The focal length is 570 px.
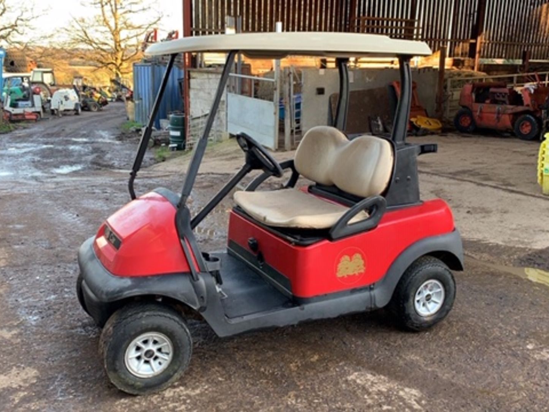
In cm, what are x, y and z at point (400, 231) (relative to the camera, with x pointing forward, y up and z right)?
(313, -14, 69)

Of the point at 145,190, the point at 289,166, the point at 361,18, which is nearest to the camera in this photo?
the point at 289,166

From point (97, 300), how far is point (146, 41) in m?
18.2

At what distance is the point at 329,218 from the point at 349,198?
1.58 ft

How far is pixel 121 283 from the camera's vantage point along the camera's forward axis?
257cm

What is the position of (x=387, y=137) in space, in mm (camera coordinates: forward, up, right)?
(3253, 390, 646)

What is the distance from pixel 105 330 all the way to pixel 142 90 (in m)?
16.5

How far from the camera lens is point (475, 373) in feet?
9.43

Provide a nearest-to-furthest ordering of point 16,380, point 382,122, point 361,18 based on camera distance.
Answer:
point 16,380 < point 382,122 < point 361,18

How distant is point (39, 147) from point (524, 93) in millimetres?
11243

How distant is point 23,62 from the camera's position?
1180 inches

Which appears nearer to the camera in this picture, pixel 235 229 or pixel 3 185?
pixel 235 229

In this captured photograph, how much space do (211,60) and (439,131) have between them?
535 cm

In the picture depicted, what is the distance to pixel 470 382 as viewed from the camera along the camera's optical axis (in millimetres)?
2795

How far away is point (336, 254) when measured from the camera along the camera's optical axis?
293 cm

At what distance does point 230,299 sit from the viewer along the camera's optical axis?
9.86 ft

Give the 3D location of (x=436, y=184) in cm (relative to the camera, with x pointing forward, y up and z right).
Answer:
(718, 27, 205)

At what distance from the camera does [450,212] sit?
3379mm

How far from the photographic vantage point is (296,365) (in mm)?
2940

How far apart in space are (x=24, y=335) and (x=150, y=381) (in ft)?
3.46

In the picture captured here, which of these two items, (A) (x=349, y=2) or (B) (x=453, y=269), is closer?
(B) (x=453, y=269)

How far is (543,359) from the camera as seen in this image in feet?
9.94

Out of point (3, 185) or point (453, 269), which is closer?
point (453, 269)
